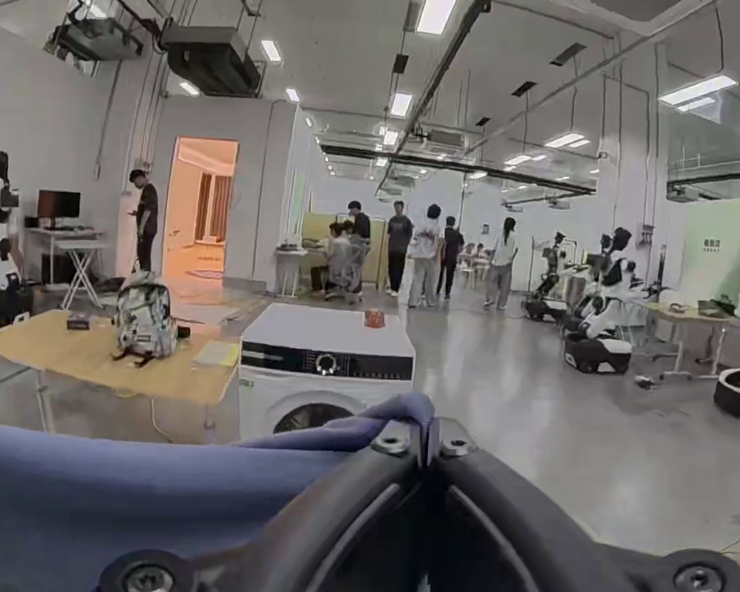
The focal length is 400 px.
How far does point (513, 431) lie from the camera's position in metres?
2.54

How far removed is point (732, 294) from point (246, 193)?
22.114 feet

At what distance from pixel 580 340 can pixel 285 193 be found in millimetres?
4791

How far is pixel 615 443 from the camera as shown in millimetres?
2269

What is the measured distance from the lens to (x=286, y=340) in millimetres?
1310

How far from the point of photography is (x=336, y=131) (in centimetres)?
771.5

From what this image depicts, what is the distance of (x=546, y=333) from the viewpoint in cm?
539.2

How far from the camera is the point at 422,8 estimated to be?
3.09 meters

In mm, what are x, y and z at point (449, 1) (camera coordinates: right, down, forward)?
(652, -2670, 2859)

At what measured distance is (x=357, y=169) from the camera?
744.1 centimetres

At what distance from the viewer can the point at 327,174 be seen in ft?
24.64

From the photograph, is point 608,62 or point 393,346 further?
point 608,62

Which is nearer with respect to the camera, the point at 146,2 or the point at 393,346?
the point at 393,346

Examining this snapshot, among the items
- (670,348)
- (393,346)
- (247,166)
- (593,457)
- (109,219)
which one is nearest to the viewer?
(393,346)

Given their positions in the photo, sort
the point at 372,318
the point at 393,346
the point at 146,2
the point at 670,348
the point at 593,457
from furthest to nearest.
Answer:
the point at 670,348 → the point at 146,2 → the point at 593,457 → the point at 372,318 → the point at 393,346

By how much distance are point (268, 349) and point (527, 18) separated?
6.83 metres

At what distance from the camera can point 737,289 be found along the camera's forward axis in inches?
117.90

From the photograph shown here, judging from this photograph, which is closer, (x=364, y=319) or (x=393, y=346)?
(x=393, y=346)

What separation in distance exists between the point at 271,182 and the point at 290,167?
0.46 metres

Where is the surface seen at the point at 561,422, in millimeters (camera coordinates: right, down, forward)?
(1395, 985, 2650)

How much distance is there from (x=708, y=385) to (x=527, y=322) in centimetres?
313.1

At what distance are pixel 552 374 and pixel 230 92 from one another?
6.05m

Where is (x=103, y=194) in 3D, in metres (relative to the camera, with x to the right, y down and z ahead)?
(-4.044, -1.357, 4.976)
